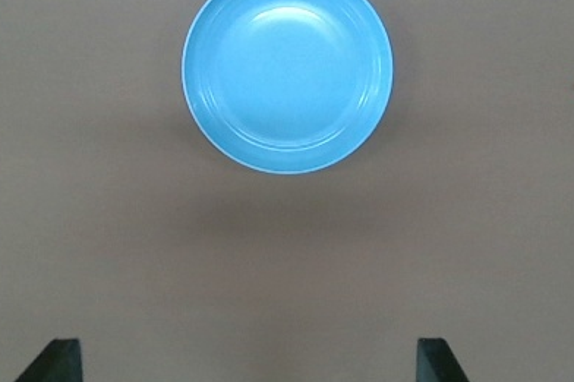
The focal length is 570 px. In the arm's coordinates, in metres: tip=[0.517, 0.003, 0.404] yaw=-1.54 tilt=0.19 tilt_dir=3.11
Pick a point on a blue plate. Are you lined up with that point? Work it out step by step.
Blue plate: pixel (286, 69)
Going straight down, the gripper lands at: (280, 86)
Error right in the image: about 0.005 m
Error up in the image: about 0.016 m
Image right, in the arm's axes = (cos(yaw), sin(yaw)) = (cos(-1.54), sin(-1.54)) = (0.031, -1.000)
Image up, in the arm's axes = (-sin(yaw), cos(yaw)) = (1.000, 0.031)
Move = error right * image right + error up * image up = 0.005 * (0.031, -1.000) + 0.016 * (1.000, 0.031) = (0.016, -0.005) m
Goal = tip + move = (0.517, 0.003) + (0.016, -0.005) = (0.533, -0.002) m
Distance to move = sqrt(0.016^2 + (-0.005)^2) = 0.017 m
Lined up (within 0.02 m)? 0.017 < 0.02, so yes
